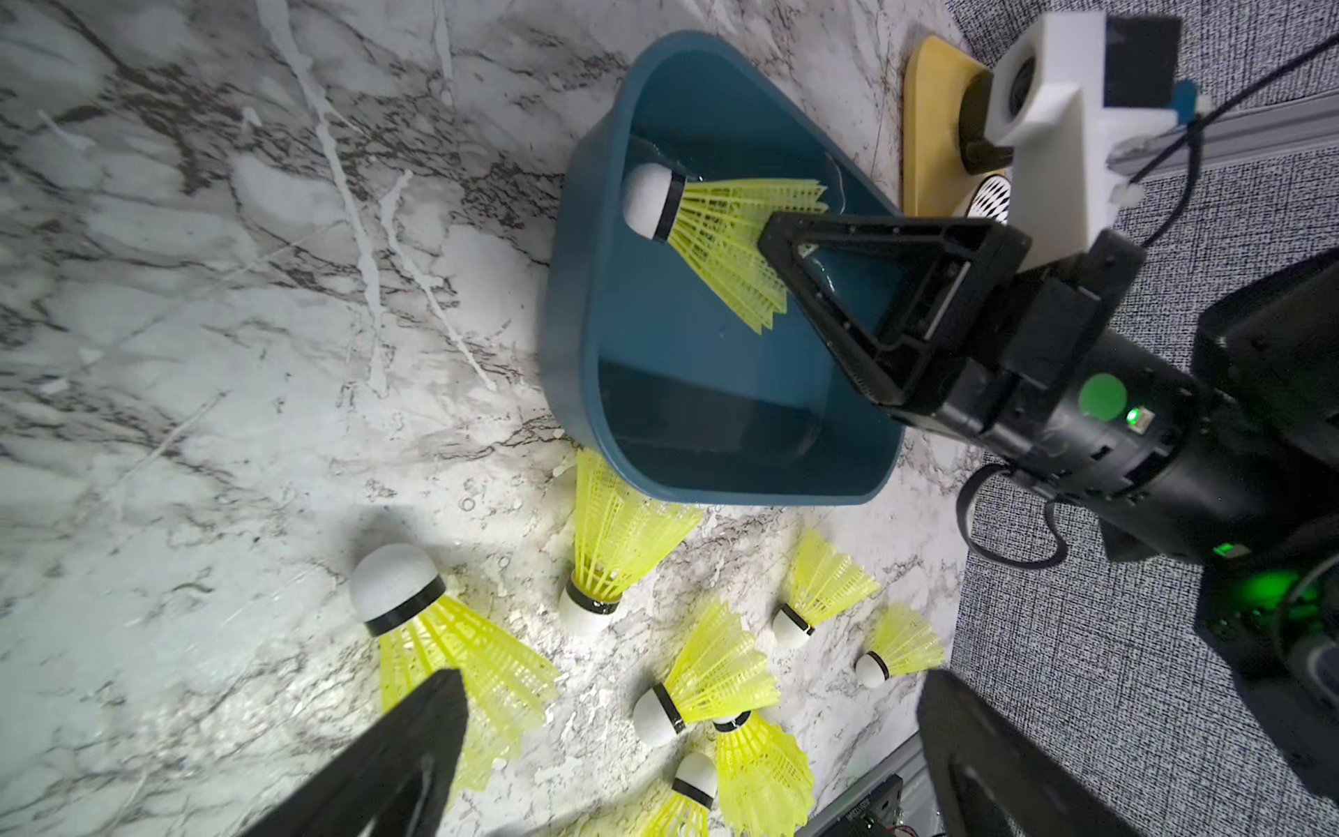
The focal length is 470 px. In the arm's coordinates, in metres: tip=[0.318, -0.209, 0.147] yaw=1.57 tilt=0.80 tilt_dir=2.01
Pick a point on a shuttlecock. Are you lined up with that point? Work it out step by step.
Shuttlecock: pixel (718, 684)
Where the gripper would land if lowered vertically: (459, 518)
Offset right in the picture ≈ 0.113 m
Offset up in the picture ≈ -0.105 m
Picture right, in the arm's axes = (cos(yaw), sin(yaw)) = (cos(1.57), sin(1.57)) = (0.001, 1.000)
Picture up, in the arm's axes = (-sin(yaw), cos(yaw)) = (-1.000, 0.001)
Move = offset right × picture right + offset up × picture up = 0.113 × (0.001, 1.000) + (-0.105) × (-1.000, 0.001) = (0.105, 0.113) m
Goal = tip + move = (0.318, -0.209) + (0.105, 0.113) = (0.423, -0.096) m
Distance to move = √(0.105² + 0.113²) = 0.154 m
Lined up (within 0.02 m)? 0.154 ≥ 0.02, so no
